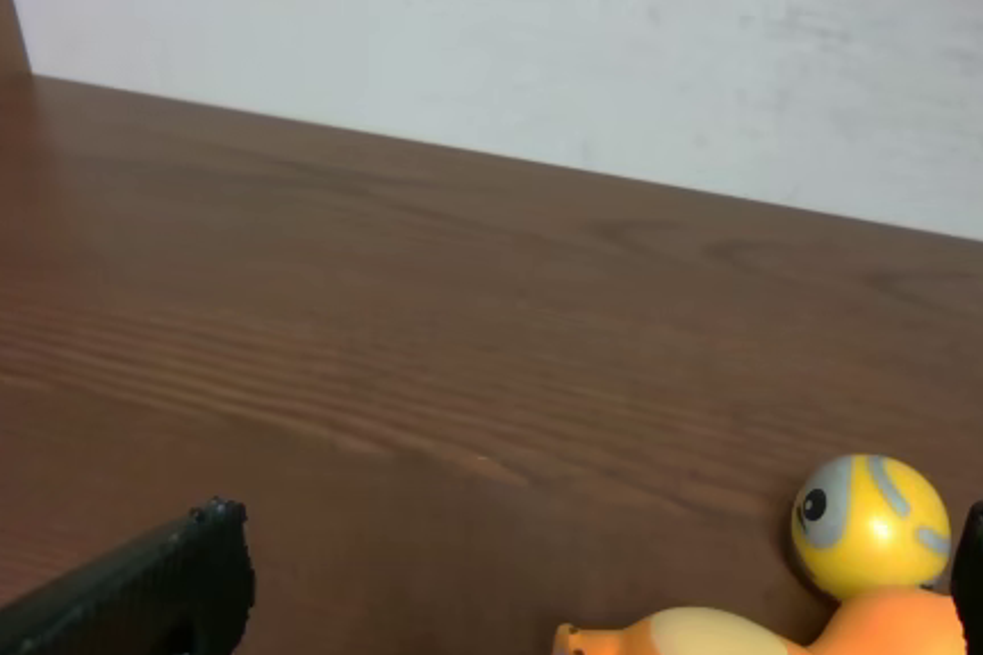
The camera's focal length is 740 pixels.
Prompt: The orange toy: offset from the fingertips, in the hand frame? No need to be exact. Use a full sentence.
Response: The fingertips will meet the orange toy after a gripper-frame move of 87 mm to the right, 116 mm down and 74 mm forward.

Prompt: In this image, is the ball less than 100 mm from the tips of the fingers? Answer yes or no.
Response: no

